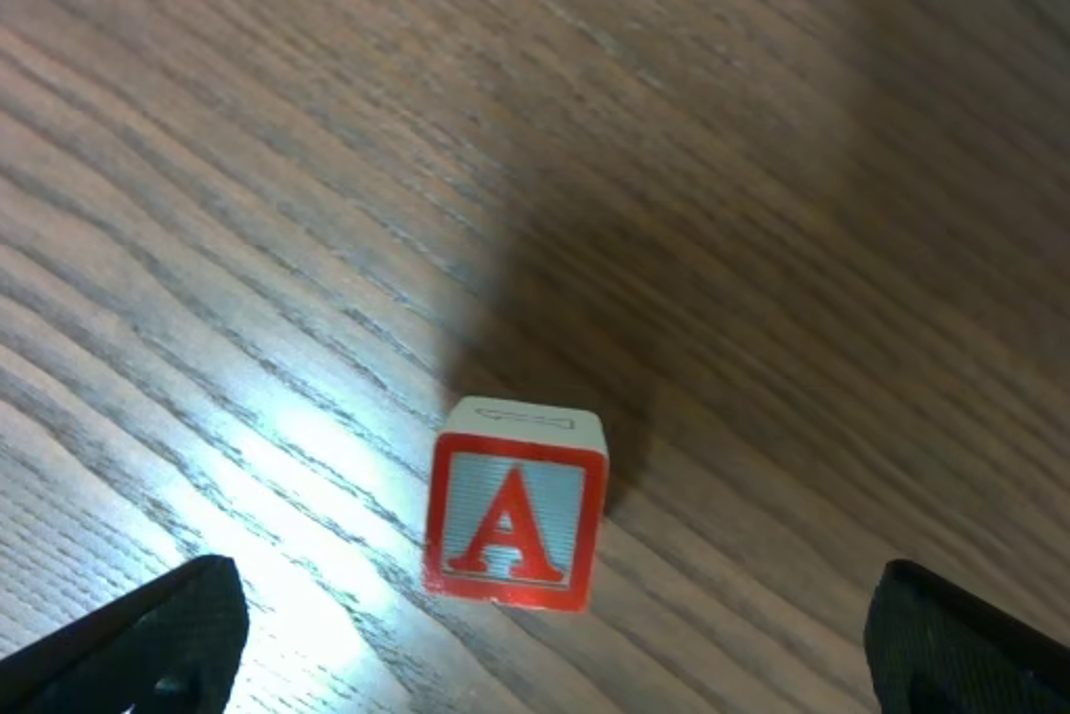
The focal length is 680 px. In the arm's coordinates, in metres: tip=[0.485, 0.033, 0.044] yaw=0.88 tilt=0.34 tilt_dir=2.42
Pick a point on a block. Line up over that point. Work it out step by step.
Block: at (518, 455)
Going straight down, the gripper lands at: (541, 538)
Offset right in the picture ≈ -0.004 m
Offset up in the picture ≈ 0.015 m
Picture right, in the arm's axes = (cos(yaw), sin(yaw)) = (cos(0.88), sin(0.88)) = (0.637, 0.771)
Picture up, in the arm's axes = (-sin(yaw), cos(yaw)) = (-0.771, 0.637)
Move = offset right * picture right + offset up * picture up = -0.004 * (0.637, 0.771) + 0.015 * (-0.771, 0.637) = (-0.014, 0.006) m
New position = tip + move = (0.485, 0.033) + (-0.014, 0.006) = (0.471, 0.039) m
Distance to move = sqrt((-0.014)^2 + 0.006^2) = 0.015 m
Already lined up (within 0.02 m)? 0.015 < 0.02, so yes
